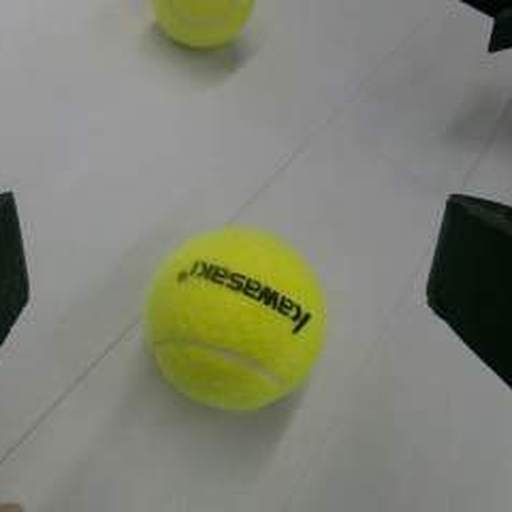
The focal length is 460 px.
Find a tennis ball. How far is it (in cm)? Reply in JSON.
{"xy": [233, 310], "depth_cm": 14.4}
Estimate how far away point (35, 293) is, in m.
0.194
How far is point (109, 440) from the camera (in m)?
0.170
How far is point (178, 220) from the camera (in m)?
0.229
